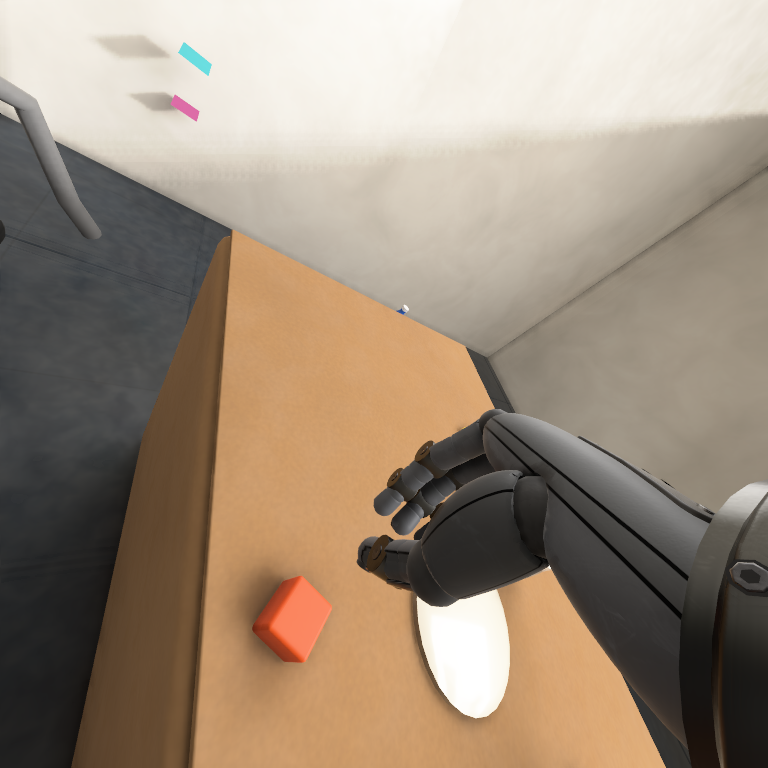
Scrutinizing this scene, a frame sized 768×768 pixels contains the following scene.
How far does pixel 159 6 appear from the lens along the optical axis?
3.079 ft

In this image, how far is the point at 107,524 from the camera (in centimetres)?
68.1

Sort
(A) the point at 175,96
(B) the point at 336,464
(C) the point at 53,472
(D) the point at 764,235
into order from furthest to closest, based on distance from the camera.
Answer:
(D) the point at 764,235 > (A) the point at 175,96 > (C) the point at 53,472 > (B) the point at 336,464

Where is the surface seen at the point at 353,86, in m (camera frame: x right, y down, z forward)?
(-0.125, -1.218, 1.194)

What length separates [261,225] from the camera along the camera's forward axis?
5.129 ft

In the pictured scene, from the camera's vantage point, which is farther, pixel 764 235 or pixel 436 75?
pixel 764 235

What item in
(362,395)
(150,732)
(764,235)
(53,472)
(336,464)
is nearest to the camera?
(150,732)

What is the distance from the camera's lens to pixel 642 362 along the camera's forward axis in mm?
2253

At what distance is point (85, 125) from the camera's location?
1.118 m

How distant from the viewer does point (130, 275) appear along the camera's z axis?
41.07 inches

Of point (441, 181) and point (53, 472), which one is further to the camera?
point (441, 181)

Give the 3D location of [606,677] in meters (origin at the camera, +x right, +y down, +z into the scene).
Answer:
(0.329, 0.434, 0.431)

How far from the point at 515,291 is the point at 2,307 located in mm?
2760

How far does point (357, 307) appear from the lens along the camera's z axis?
533 mm

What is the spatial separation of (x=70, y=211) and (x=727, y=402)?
132.93 inches

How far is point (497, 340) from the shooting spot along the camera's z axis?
9.896ft

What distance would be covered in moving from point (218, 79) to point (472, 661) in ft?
5.843

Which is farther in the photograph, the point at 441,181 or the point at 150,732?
the point at 441,181

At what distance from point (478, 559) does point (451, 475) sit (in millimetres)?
76

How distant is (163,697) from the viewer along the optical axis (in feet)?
0.605

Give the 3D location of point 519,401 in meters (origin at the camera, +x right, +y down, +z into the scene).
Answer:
(1.345, 0.174, 2.896)

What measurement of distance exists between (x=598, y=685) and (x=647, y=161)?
8.383ft

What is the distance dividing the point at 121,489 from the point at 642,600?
1002 millimetres
